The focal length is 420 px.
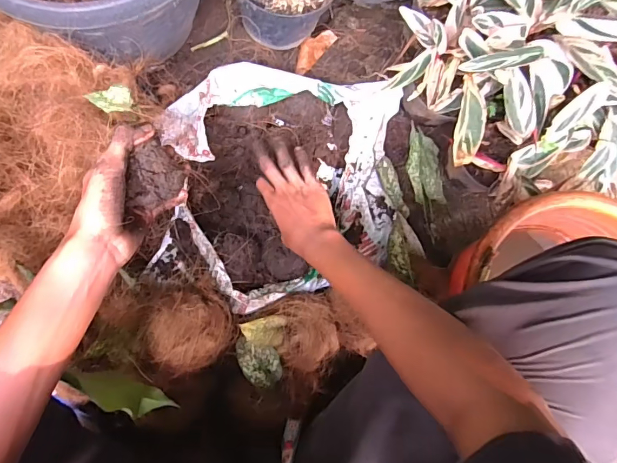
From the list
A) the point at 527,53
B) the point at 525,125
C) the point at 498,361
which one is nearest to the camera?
the point at 498,361

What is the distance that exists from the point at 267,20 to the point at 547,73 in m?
0.40

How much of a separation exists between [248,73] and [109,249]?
0.36 meters

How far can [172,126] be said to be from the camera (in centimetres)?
63.5

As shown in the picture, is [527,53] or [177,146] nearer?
[527,53]

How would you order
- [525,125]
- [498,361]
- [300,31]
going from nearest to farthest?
[498,361]
[525,125]
[300,31]

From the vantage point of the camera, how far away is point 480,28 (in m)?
0.55

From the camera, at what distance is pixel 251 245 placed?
2.002 feet

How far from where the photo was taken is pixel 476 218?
0.72m

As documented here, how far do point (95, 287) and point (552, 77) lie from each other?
0.63 m

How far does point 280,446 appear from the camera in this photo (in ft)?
1.64

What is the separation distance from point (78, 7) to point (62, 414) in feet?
1.42

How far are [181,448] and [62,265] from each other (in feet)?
0.87

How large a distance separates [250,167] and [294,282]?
19.6cm

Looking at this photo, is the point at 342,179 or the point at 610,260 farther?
the point at 342,179

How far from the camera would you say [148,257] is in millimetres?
619

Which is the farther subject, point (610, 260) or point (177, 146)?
point (177, 146)

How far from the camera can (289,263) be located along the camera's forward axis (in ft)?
2.07

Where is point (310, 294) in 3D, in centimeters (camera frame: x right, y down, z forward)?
(0.0, 8.5, 59.7)

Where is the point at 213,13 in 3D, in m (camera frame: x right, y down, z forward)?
(-0.171, -0.390, 0.711)

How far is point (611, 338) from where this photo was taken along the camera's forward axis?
32.6 cm

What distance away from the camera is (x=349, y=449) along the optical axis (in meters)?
0.42

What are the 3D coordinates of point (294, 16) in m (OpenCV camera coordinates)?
(-0.022, -0.322, 0.606)
